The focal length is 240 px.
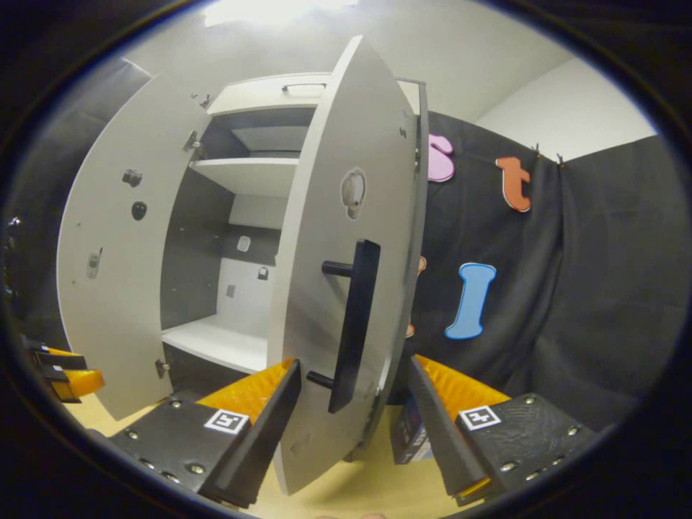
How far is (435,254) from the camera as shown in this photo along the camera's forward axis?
0.752 metres

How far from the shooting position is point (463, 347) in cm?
74.9

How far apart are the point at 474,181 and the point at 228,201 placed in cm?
85.9

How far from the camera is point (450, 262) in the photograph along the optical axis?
0.745 meters

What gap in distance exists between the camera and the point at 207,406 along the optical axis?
0.219 feet

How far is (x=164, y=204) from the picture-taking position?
1.185 ft

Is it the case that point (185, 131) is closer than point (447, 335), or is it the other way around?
point (185, 131)

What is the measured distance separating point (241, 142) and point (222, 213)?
0.264 m

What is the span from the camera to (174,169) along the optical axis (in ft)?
1.172

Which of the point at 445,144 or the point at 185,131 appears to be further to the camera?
the point at 445,144

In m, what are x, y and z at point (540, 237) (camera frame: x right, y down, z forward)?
(0.759, -0.104, 0.663)

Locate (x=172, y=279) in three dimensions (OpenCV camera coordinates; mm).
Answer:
(-415, 51, 435)

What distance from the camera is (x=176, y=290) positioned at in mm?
452

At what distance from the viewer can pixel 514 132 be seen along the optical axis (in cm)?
96.9

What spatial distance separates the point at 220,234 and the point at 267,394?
656 mm

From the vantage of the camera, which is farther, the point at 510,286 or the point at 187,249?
the point at 510,286

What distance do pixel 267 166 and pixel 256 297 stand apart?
42.7cm
